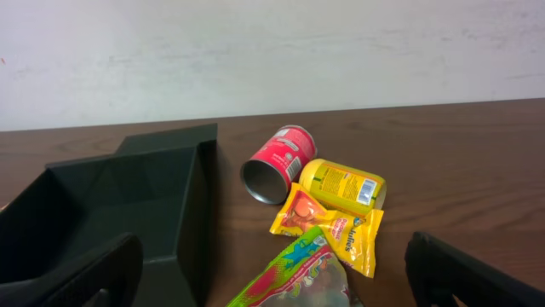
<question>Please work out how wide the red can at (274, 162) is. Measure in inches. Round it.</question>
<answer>2 in</answer>
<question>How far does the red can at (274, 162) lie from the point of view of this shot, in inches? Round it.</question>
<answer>13 in</answer>
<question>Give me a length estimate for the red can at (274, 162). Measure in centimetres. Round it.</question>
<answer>12 cm</answer>
